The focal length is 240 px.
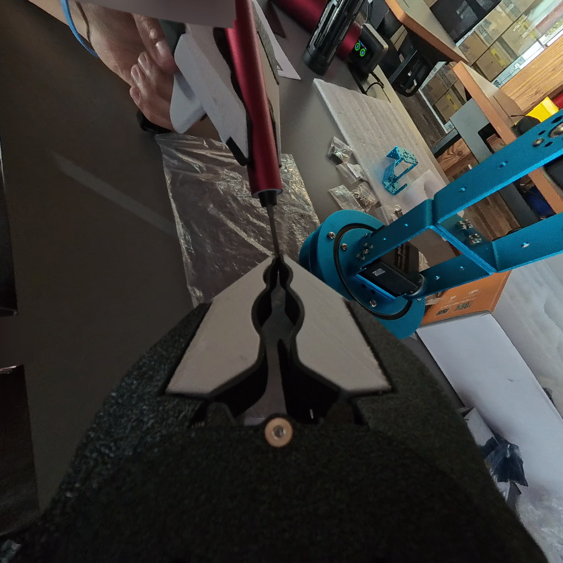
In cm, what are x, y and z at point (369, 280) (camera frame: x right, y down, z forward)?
(7.0, -0.1, 18.7)

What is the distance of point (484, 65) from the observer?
299.3 centimetres

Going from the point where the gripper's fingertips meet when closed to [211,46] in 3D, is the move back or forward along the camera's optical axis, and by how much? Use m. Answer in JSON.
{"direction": "back", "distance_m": 0.023}

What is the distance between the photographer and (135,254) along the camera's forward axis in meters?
0.191

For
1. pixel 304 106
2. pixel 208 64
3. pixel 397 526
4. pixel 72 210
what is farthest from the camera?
pixel 304 106

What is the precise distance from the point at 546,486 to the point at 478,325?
0.652 feet

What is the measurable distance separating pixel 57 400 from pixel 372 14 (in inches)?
79.41

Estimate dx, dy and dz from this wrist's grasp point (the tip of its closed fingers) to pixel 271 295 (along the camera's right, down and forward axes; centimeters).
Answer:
(-0.9, 2.9, 8.1)

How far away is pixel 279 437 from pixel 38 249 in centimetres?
21.0

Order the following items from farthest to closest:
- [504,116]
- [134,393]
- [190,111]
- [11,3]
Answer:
1. [504,116]
2. [11,3]
3. [190,111]
4. [134,393]

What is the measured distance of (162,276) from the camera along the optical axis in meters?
0.194

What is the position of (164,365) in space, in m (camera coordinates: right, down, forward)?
(-0.035, 0.025, 0.071)

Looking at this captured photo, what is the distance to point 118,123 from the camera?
22.8cm

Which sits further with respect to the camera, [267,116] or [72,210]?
[72,210]

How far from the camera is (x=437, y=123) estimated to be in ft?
11.389

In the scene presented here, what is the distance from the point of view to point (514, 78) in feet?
5.807

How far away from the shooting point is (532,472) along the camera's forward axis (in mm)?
267

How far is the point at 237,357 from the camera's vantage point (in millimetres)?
73

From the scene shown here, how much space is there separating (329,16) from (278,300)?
20.12 inches

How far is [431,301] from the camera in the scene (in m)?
0.339

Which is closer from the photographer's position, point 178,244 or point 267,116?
point 267,116

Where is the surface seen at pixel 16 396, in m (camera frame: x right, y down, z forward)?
(-0.151, 0.066, 0.135)

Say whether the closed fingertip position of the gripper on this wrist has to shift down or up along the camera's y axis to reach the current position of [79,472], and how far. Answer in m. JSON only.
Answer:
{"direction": "down", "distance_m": 0.055}

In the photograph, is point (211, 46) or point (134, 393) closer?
point (134, 393)

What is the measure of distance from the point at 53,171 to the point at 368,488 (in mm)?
273

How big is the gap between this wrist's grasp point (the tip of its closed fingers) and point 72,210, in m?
0.168

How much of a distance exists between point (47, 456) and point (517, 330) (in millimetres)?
474
